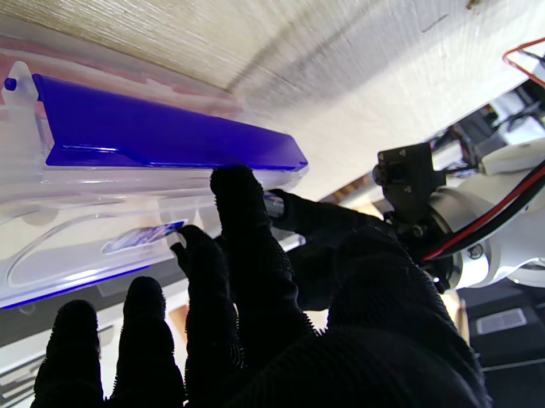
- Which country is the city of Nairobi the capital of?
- Nairobi is the capital of Kenya.
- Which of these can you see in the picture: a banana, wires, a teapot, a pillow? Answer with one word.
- Wires
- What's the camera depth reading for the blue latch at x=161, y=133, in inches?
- 4.4 inches
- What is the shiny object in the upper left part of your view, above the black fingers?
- It is a glossy blue plastic piece attached to a clear plastic container.
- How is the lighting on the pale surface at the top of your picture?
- It is brightly lit, with some soft shadows falling across it.
